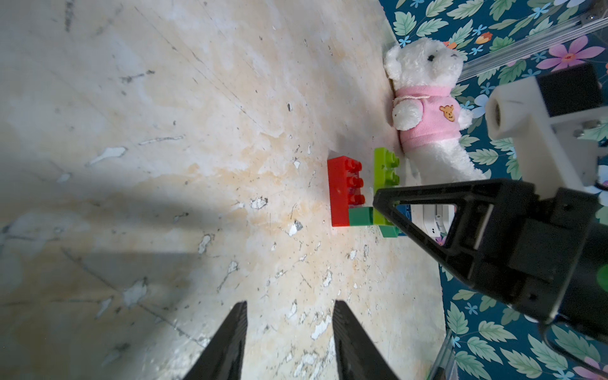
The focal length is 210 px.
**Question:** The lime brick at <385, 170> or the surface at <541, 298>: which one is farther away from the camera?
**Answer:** lime brick at <385, 170>

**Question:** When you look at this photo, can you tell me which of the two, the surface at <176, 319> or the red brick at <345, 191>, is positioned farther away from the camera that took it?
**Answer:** red brick at <345, 191>

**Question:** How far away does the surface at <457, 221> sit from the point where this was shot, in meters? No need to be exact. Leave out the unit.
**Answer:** 0.13

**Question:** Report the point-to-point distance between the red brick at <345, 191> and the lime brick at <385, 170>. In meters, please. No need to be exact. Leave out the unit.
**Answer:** 0.04

